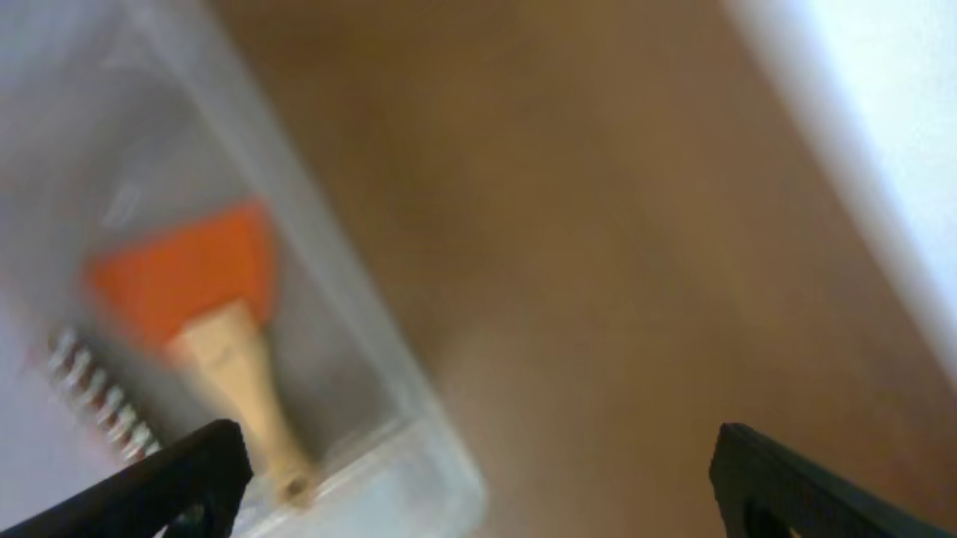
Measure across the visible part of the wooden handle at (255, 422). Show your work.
Actual size ≈ 12.9 cm
Endpoints: (203, 318), (297, 505)
Size in the image = √((297 − 203)² + (505 − 318)²) = 209 px
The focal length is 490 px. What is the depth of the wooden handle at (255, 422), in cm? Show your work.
Depth = focal length × actual size / size in the image = 490 × 12.9 / 209 = 30.2 cm
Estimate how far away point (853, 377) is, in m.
0.382
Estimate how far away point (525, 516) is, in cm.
33.4
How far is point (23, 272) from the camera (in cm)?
25.5
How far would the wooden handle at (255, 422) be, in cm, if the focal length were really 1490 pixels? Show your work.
Depth = focal length × actual size / size in the image = 1490 × 12.9 / 209 = 92.0 cm
